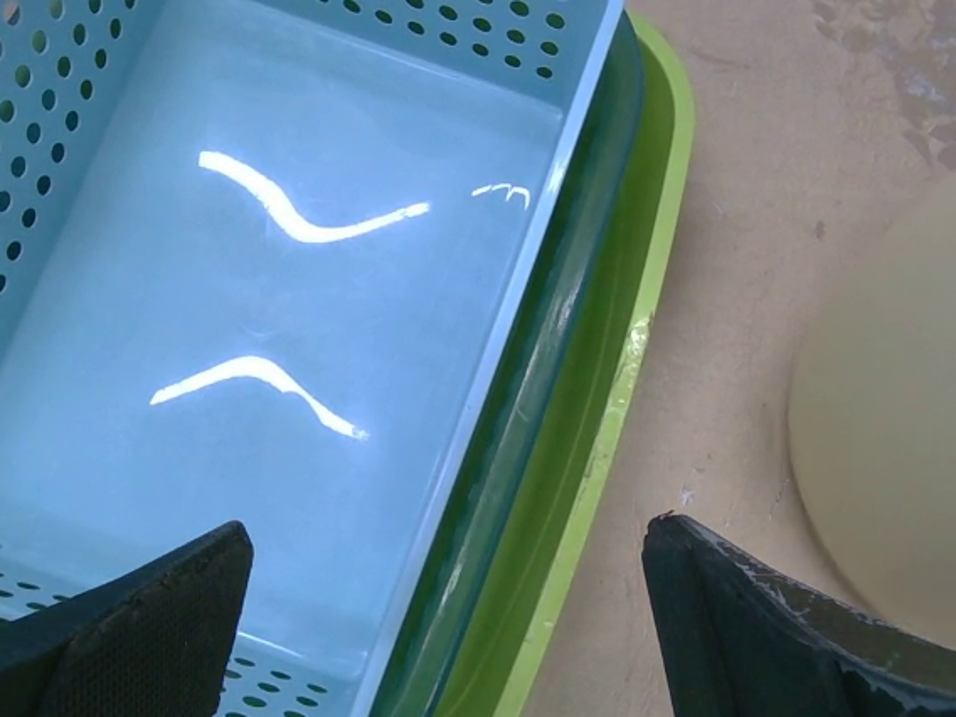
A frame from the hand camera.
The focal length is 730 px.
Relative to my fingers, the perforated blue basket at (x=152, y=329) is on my left.
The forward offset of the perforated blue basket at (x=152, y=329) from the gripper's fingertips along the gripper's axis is 15 centimetres.
